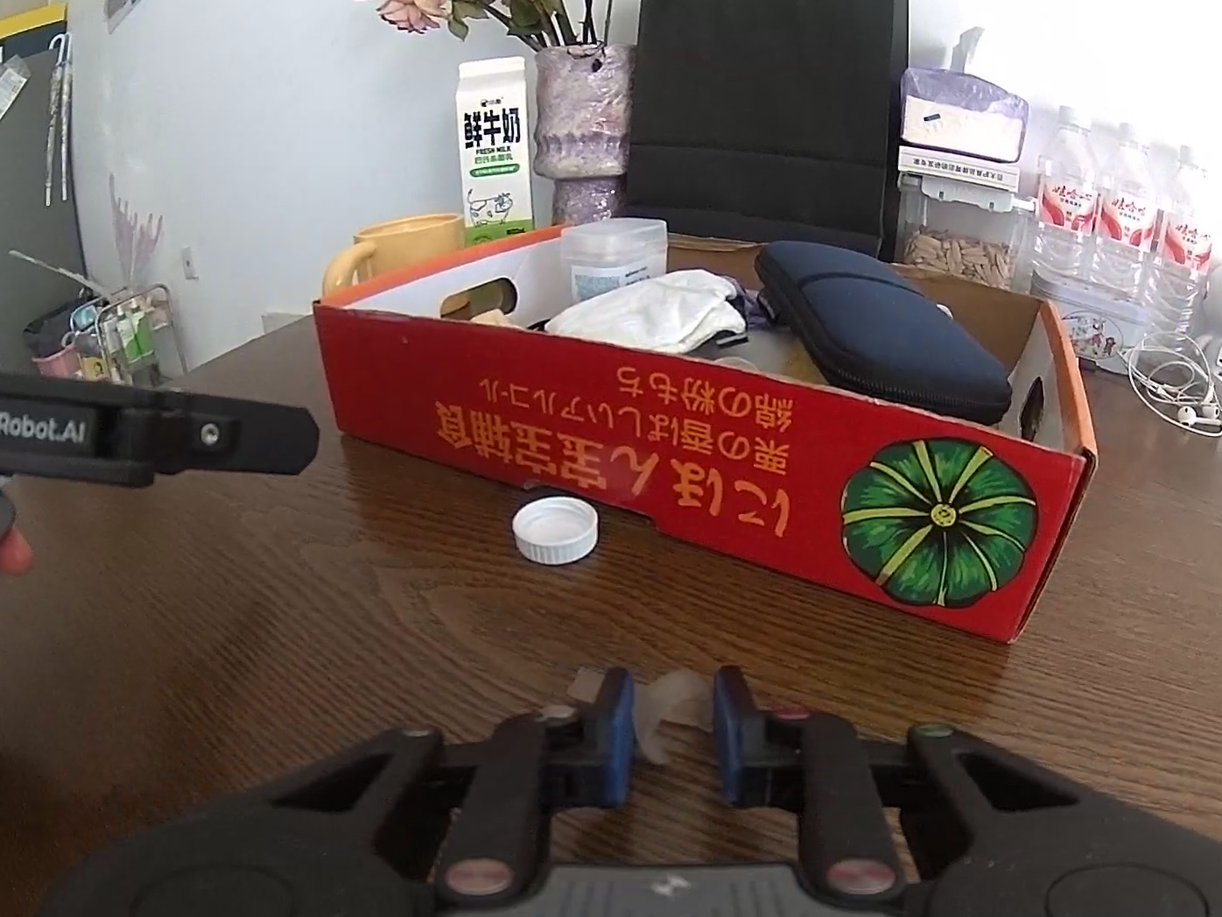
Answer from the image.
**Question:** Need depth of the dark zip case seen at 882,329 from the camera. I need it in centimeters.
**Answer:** It's roughly 20.2 centimeters from the lens.

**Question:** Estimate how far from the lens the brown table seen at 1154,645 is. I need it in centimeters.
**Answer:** Depth: 19.1 centimeters.

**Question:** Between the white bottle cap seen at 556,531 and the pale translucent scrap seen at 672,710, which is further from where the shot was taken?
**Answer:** That's the white bottle cap.

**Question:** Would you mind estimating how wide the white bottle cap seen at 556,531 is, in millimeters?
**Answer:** The white bottle cap seen at 556,531: about 31 millimeters.

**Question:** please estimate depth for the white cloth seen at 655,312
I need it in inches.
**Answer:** That's 9.9 inches.

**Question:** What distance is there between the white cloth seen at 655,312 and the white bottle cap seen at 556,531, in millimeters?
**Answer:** approx 97 millimeters

